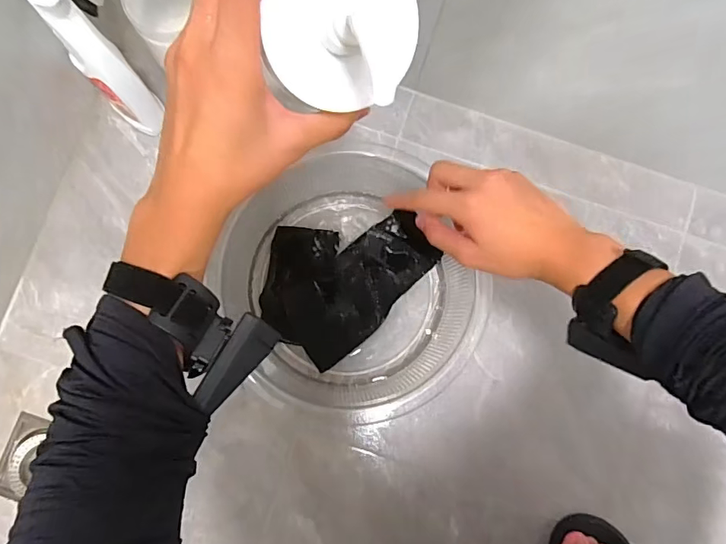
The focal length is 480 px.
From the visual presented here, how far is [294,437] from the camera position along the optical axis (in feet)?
1.943

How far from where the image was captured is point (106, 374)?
258mm

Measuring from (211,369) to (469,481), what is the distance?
0.420 metres

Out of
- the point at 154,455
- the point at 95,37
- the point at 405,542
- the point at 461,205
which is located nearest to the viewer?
the point at 154,455

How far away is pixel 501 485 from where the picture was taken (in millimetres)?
592

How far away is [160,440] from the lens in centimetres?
27.2

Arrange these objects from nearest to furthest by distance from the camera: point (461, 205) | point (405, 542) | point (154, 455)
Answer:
point (154, 455)
point (461, 205)
point (405, 542)

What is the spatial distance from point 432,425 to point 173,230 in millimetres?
433

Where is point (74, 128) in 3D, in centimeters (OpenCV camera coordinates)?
(-36.8, -18.3, 60.0)

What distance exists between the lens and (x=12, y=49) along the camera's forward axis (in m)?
0.482

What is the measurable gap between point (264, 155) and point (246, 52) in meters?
0.058

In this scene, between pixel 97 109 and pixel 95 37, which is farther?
pixel 97 109

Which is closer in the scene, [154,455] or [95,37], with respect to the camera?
[154,455]

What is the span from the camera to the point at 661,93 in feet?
1.790

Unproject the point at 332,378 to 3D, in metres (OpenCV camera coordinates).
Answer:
(-0.039, 0.134, 0.601)

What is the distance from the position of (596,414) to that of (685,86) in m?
0.389

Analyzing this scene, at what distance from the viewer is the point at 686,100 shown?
0.543 meters

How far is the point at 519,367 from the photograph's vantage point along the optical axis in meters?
0.614

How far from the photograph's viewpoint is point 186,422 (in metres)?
0.285

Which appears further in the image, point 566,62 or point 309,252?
point 309,252

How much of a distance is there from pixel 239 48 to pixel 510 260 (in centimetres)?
25.0

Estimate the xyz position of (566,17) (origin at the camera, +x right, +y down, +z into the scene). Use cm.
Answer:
(19.0, -23.8, 46.2)

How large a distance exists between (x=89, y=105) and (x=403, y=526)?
65.7 cm
